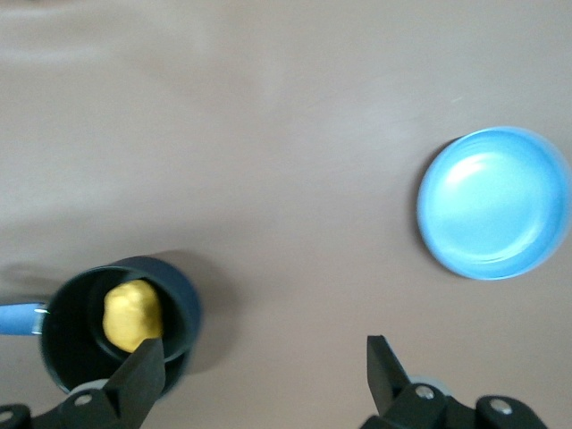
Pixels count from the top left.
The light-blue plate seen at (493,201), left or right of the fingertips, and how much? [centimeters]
28.7 right

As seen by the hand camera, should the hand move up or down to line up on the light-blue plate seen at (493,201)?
up

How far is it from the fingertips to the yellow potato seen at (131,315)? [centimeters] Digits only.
31.4

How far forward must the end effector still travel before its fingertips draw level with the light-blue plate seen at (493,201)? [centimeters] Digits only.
29.7

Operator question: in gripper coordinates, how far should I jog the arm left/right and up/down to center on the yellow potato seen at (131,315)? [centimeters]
17.5 left; 8.9 down

